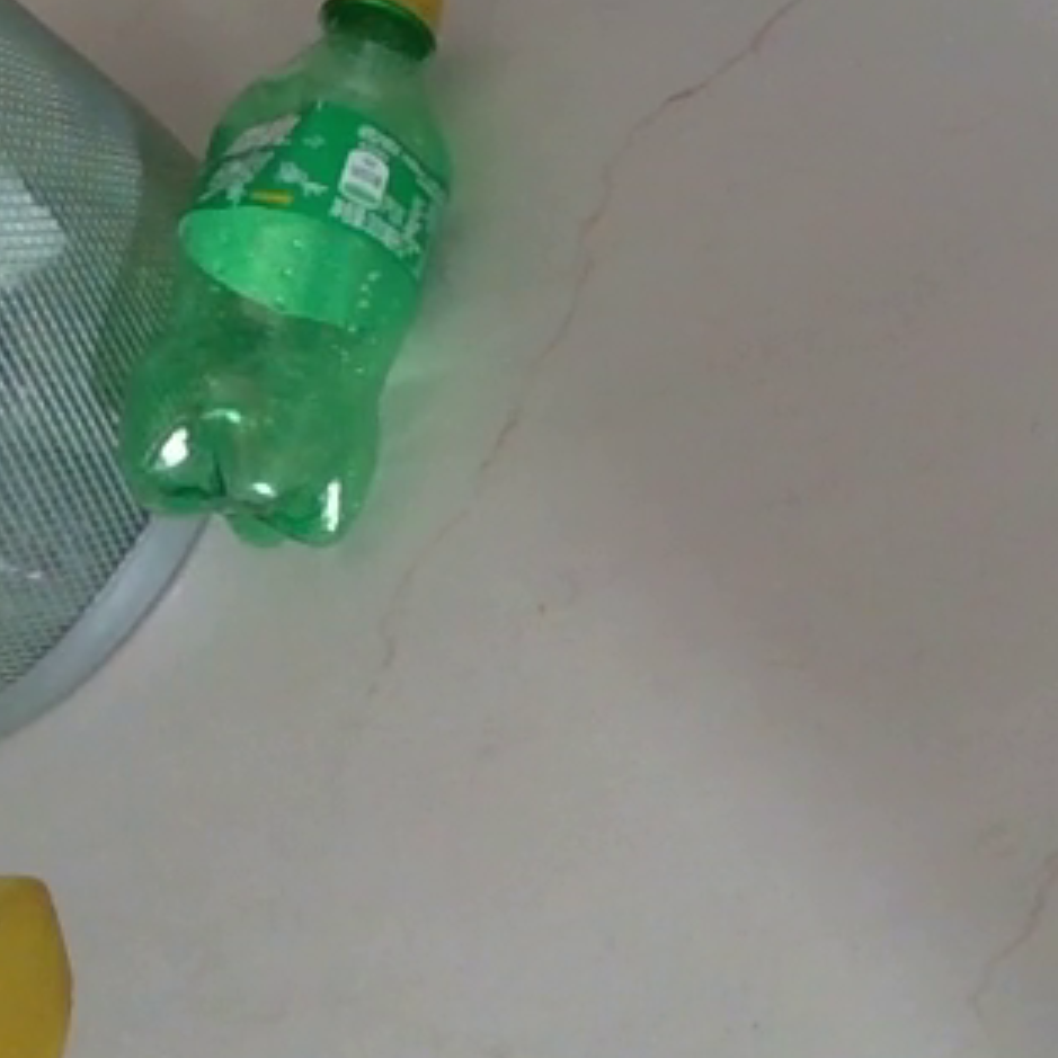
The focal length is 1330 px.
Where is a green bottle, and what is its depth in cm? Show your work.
Position in the image: (302, 292)
Edges: (188, 204), (427, 278)
Apparent span = √((427 − 188)² + (278 − 204)²) = 250 px
Real span ≈ 6.0 cm
Distance = focal length × real span / apparent span = 1330 × 6.0 / 250 = 31.9 cm
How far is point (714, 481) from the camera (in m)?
0.297
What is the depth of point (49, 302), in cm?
31.6
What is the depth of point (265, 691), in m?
0.337
